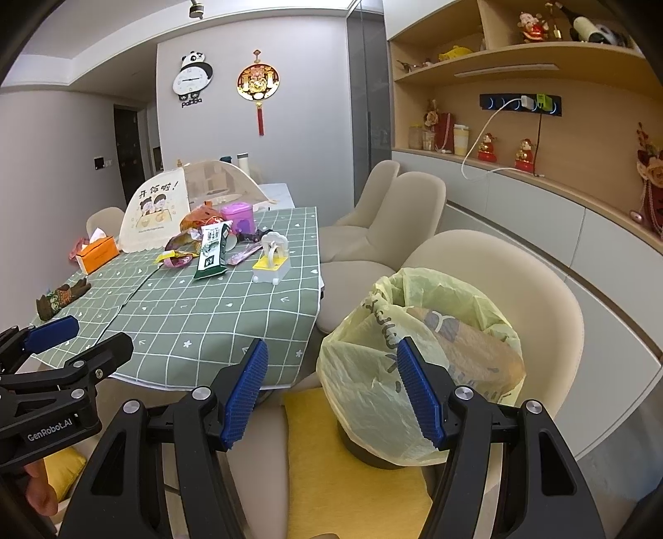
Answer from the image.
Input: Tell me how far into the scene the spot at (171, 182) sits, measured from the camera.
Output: 28.4 inches
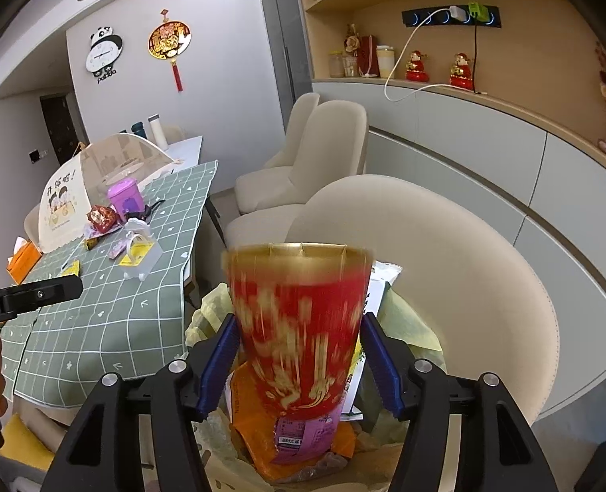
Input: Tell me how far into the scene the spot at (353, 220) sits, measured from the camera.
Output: 10.2 inches
